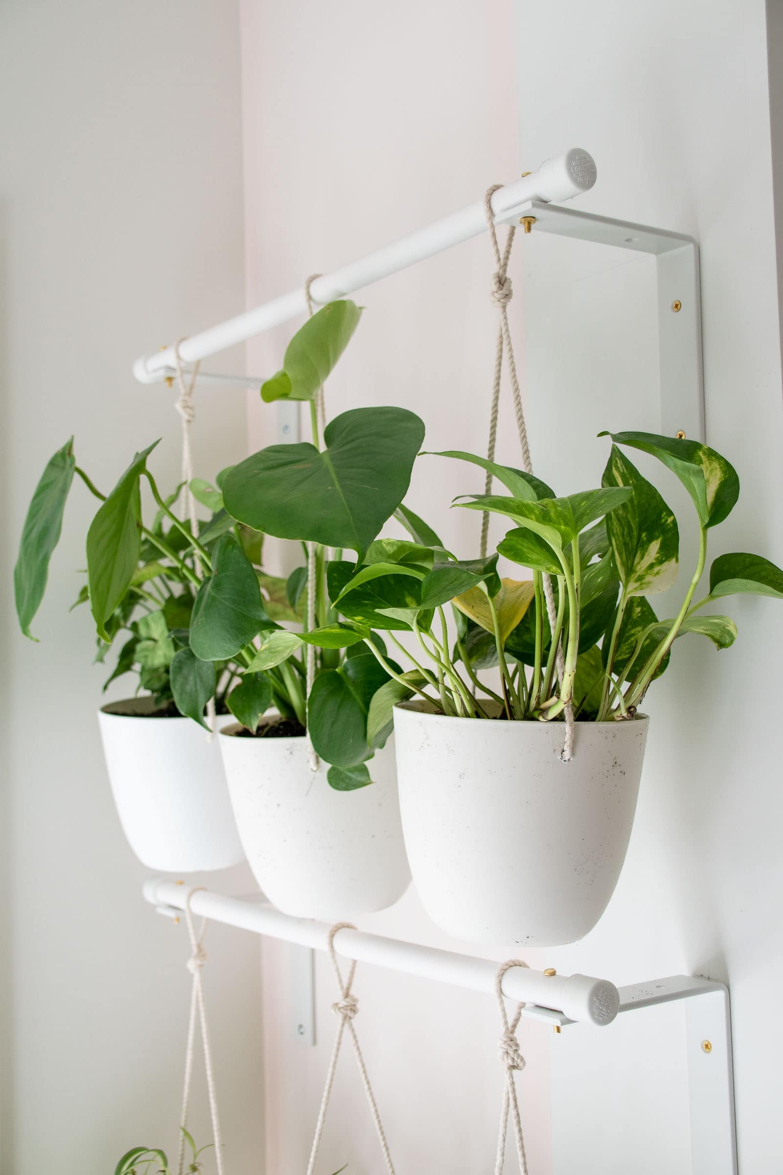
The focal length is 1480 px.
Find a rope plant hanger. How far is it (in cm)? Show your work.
Location: (519, 414)
Edge pixels: (486, 193), (566, 762)
Size in pixels = sqrt((566 - 486)**2 + (762 - 193)**2) = 575 px
Actual size ~ 35.0 cm
Depth = focal length * actual size / size in pixels = 1480 * 35.0 / 575 = 90.1 cm
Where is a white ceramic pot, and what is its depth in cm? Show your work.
Location: (514, 823)
Edge pixels: (399, 783), (625, 856)
Size in pixels = sqrt((625 - 399)**2 + (856 - 783)**2) = 237 px
Actual size ~ 13.1 cm
Depth = focal length * actual size / size in pixels = 1480 * 13.1 / 237 = 81.8 cm
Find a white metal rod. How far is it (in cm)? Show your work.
Location: (404, 955)
Edge pixels: (147, 892), (615, 1008)
Size in pixels = sqrt((615 - 147)**2 + (1008 - 892)**2) = 482 px
Actual size ~ 31.2 cm
Depth = focal length * actual size / size in pixels = 1480 * 31.2 / 482 = 95.8 cm
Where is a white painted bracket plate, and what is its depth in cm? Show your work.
Location: (668, 298)
Edge pixels: (560, 204), (703, 437)
Size in pixels = sqrt((703 - 560)**2 + (437 - 204)**2) = 273 px
Actual size ~ 17.2 cm
Depth = focal length * actual size / size in pixels = 1480 * 17.2 / 273 = 93.2 cm
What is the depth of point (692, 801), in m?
0.936
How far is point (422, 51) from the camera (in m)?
1.267
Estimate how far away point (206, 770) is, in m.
1.192
